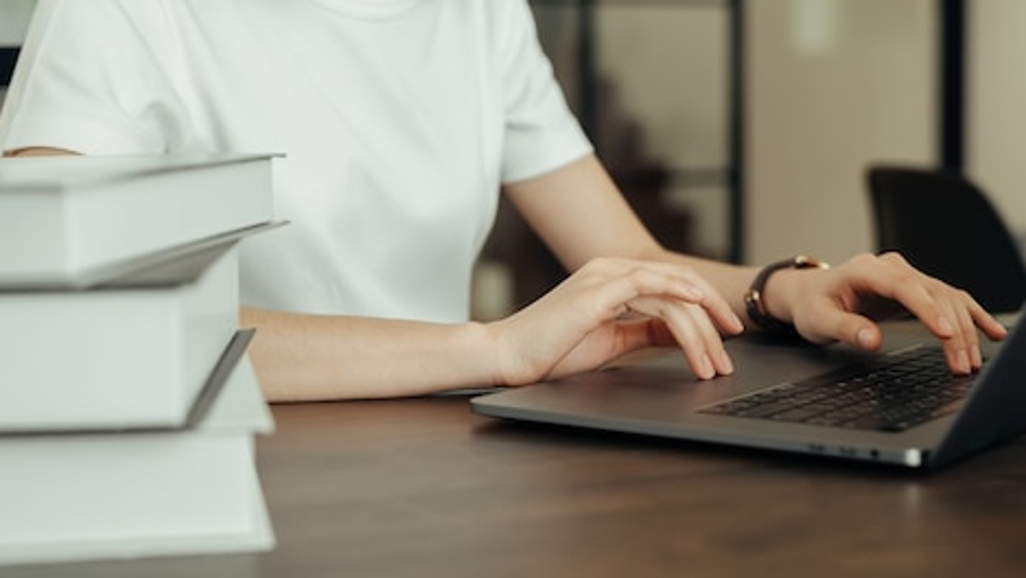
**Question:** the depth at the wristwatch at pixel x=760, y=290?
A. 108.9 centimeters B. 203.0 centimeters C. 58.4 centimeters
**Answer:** B. 203.0 centimeters

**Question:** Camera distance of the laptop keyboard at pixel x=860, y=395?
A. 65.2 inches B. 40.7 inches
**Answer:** A. 65.2 inches

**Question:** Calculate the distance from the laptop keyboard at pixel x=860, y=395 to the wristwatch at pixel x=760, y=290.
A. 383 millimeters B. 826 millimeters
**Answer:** A. 383 millimeters

